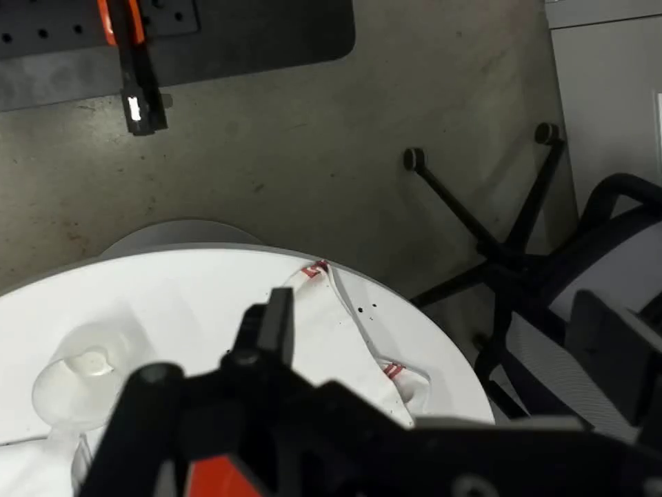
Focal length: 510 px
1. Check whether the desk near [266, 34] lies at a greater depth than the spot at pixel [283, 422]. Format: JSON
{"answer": true}
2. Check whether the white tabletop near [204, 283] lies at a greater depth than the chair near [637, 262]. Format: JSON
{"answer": false}
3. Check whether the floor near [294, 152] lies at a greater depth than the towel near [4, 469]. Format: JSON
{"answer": true}
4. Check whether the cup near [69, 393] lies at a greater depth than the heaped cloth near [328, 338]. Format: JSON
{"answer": false}
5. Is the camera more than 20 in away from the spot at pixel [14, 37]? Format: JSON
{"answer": false}
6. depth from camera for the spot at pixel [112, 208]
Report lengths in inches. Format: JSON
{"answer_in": 47.8}
